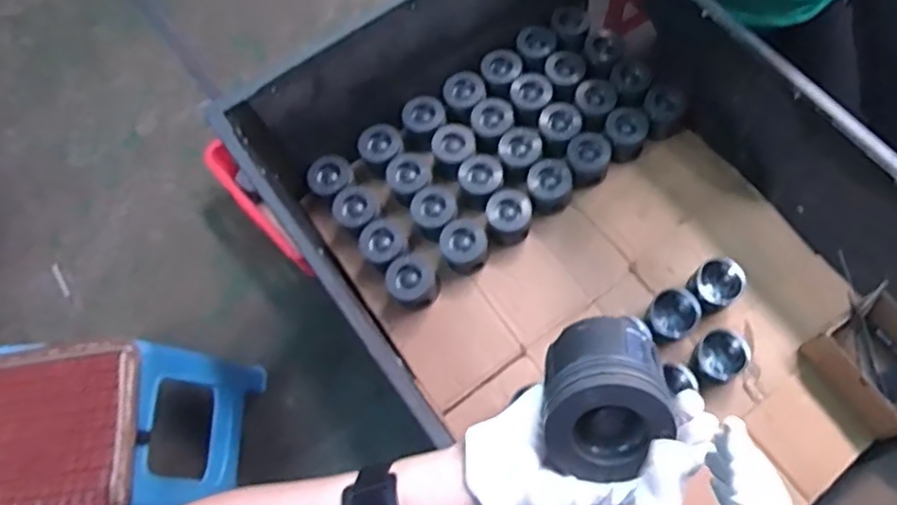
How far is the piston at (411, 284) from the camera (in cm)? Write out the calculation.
Opposite edges: (411, 253), (411, 309)
Real size ~ 10.8 cm
Size in the image = 309 - 253 = 56 px
Focal length ~ 630 px
Distance from the camera = focal length * real size / size in the image = 630 * 10.8 / 56 = 121.5 cm
